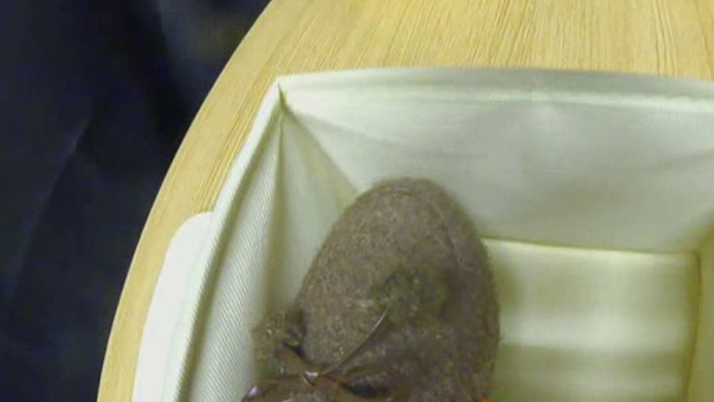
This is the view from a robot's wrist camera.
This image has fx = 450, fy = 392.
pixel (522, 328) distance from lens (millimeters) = 229
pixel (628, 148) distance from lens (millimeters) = 141
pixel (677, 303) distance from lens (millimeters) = 196
